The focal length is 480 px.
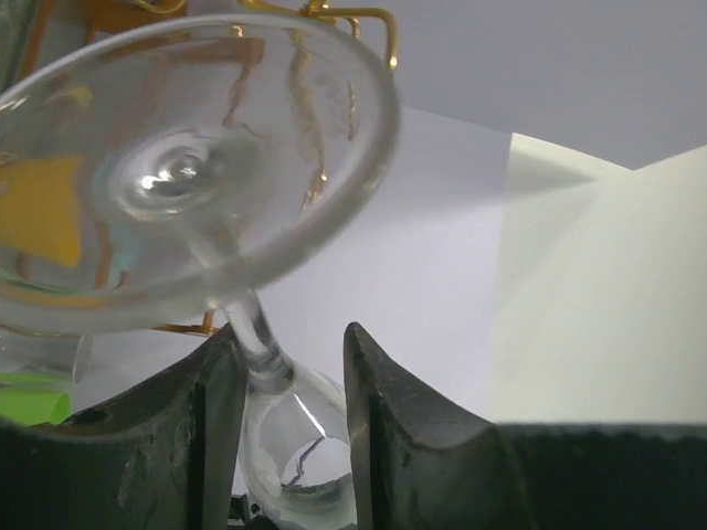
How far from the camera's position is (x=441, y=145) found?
101.9 centimetres

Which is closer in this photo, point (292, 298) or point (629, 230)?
point (292, 298)

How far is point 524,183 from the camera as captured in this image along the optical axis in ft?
3.675

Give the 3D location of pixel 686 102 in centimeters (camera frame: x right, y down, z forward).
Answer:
(58.3, -28.6, 88.2)

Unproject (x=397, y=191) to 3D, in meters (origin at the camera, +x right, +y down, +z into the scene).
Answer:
(0.086, -0.148, 0.974)

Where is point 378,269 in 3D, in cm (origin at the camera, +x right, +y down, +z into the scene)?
(4.7, 1.0, 94.1)

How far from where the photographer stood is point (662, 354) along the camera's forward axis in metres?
1.203

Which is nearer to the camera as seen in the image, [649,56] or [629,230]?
[649,56]

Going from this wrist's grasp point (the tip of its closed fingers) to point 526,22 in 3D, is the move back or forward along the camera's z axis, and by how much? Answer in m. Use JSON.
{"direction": "forward", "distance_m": 0.588}

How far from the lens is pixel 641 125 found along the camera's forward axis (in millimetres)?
973

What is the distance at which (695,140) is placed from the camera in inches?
39.46

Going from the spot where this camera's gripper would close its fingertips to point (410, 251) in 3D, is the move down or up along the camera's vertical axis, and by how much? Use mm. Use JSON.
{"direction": "up", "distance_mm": 46}

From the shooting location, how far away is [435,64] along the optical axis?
0.863 metres

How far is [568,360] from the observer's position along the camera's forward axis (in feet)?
3.744

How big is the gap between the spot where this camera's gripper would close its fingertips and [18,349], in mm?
413

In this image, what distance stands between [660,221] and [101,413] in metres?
1.392

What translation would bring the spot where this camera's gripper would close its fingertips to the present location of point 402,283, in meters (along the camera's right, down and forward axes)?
(0.113, 0.018, 0.807)

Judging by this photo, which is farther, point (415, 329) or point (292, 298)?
point (415, 329)

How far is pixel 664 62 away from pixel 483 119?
1.061 ft

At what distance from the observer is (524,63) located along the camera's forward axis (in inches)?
32.77

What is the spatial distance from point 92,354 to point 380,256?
1.803 feet

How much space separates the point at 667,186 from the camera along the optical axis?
122.2 cm

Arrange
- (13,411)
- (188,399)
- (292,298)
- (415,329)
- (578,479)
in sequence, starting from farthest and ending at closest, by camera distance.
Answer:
(415,329) > (292,298) > (13,411) > (188,399) > (578,479)

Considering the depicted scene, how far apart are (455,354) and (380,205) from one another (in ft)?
1.101

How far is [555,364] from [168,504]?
3.890 feet

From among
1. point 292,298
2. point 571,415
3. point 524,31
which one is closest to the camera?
point 524,31

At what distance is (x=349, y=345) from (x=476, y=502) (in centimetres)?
7.8
